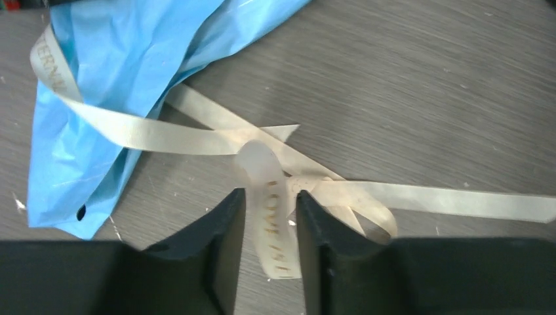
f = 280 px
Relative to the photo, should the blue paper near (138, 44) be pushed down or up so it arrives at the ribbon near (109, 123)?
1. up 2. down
2.
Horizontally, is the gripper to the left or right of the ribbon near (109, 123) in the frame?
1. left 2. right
2.
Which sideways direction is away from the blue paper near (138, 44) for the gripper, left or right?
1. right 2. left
1.
